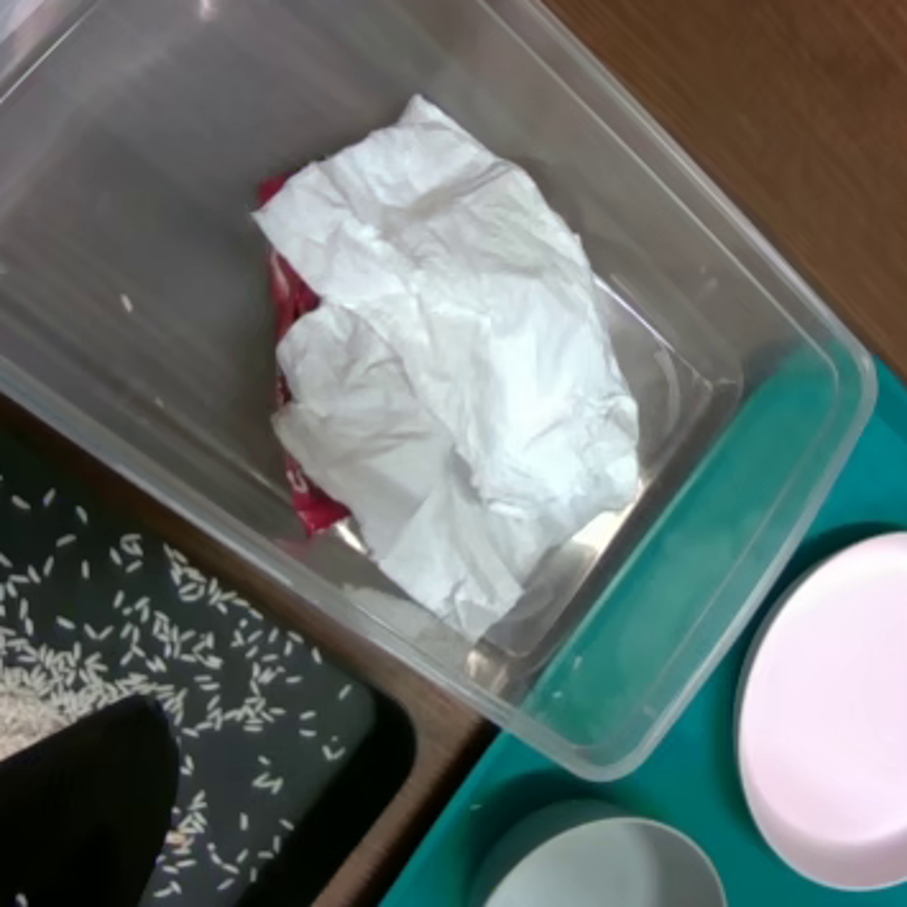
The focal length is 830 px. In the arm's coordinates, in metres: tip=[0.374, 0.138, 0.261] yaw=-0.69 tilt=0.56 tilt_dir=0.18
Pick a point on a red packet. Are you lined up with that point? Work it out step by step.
Red packet: at (320, 512)
Where the gripper would land: (346, 519)
Error right in the picture ≈ -0.009 m
Error up in the picture ≈ 0.003 m
Picture right, in the arm's axes = (cos(yaw), sin(yaw)) = (cos(-0.69), sin(-0.69)) = (0.771, -0.637)
Picture up, in the arm's axes = (-sin(yaw), cos(yaw)) = (0.637, 0.771)
Move = error right × picture right + error up × picture up = -0.009 × (0.771, -0.637) + 0.003 × (0.637, 0.771) = (-0.005, 0.008) m
Target = tip + move = (0.374, 0.138) + (-0.005, 0.008) = (0.369, 0.146) m
Distance to move = √((-0.005)² + 0.008²) = 0.009 m
Lined up (within 0.02 m)? 0.009 < 0.02, so yes
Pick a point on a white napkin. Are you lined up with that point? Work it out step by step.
White napkin: at (456, 422)
Where the gripper would land: (346, 519)
Error right in the picture ≈ 0.038 m
Error up in the picture ≈ 0.035 m
Picture right, in the arm's axes = (cos(yaw), sin(yaw)) = (cos(-0.69), sin(-0.69)) = (0.771, -0.637)
Picture up, in the arm's axes = (-sin(yaw), cos(yaw)) = (0.637, 0.771)
Move = error right × picture right + error up × picture up = 0.038 × (0.771, -0.637) + 0.035 × (0.637, 0.771) = (0.052, 0.003) m
Target = tip + move = (0.374, 0.138) + (0.052, 0.003) = (0.426, 0.141) m
Distance to move = √(0.052² + 0.003²) = 0.052 m
Lined up (within 0.02 m)? 0.052 ≥ 0.02, so no
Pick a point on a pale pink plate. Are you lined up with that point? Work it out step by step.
Pale pink plate: at (887, 660)
Where the gripper would land: (346, 519)
Error right in the picture ≈ 0.286 m
Error up in the picture ≈ -0.091 m
Picture right, in the arm's axes = (cos(yaw), sin(yaw)) = (cos(-0.69), sin(-0.69)) = (0.771, -0.637)
Picture up, in the arm's axes = (-sin(yaw), cos(yaw)) = (0.637, 0.771)
Move = error right × picture right + error up × picture up = 0.286 × (0.771, -0.637) + (-0.091) × (0.637, 0.771) = (0.163, -0.252) m
Target = tip + move = (0.374, 0.138) + (0.163, -0.252) = (0.537, -0.114) m
Distance to move = √(0.163² + (-0.252)²) = 0.300 m
Lined up (within 0.02 m)? 0.300 ≥ 0.02, so no
